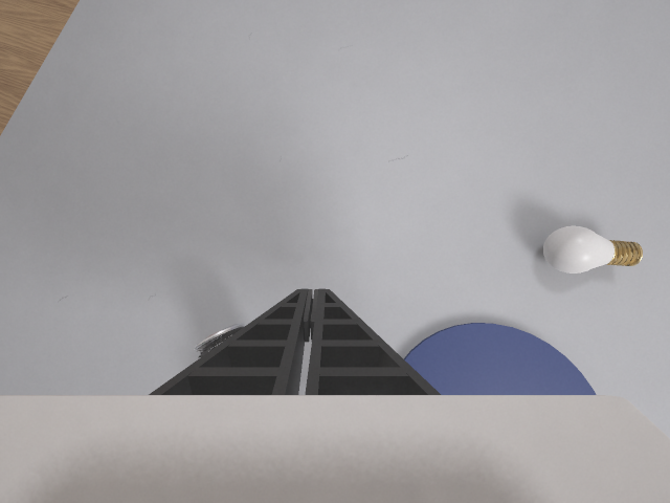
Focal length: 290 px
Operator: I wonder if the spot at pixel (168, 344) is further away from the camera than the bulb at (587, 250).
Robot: Yes.
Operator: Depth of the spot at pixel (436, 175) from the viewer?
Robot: Approximately 6.7 inches.
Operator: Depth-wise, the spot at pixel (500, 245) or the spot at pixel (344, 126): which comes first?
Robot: The spot at pixel (500, 245).
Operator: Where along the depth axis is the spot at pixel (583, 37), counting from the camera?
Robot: Approximately 6.8 inches.
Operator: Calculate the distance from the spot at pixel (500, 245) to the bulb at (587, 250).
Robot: Approximately 1.4 inches.
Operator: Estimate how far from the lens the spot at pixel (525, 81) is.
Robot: Approximately 6.8 inches.
